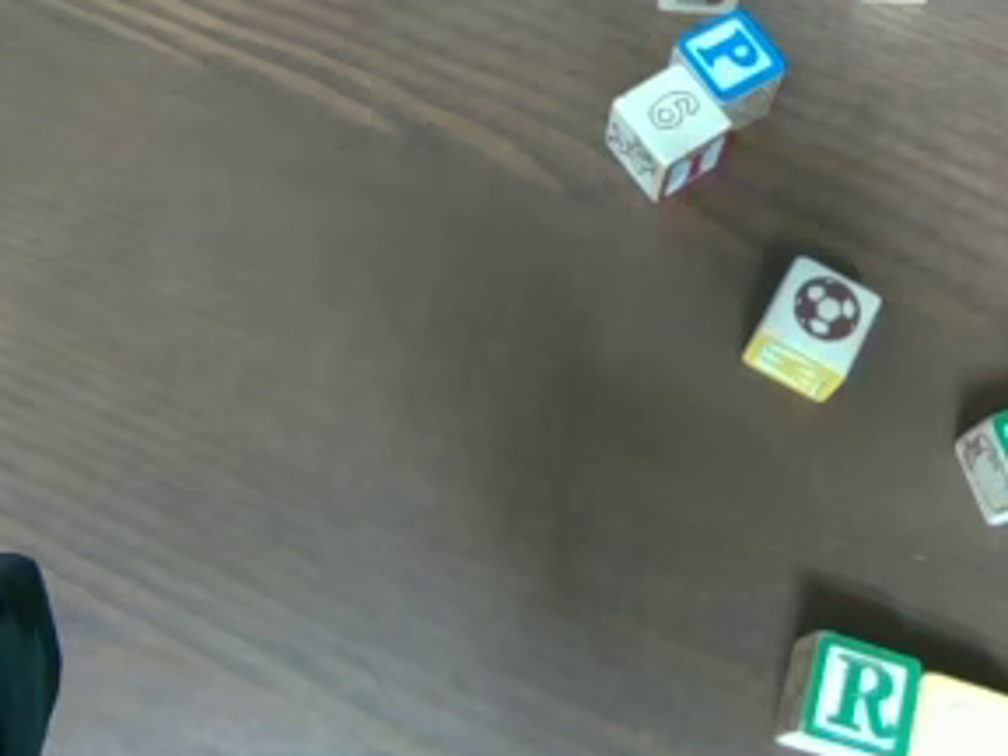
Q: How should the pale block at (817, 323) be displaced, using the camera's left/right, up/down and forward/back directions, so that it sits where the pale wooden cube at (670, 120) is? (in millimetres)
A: left: 44 millimetres, then up: 65 millimetres, then forward: 27 millimetres
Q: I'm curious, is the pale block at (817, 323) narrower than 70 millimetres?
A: yes
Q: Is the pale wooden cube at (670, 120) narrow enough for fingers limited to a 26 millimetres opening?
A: no
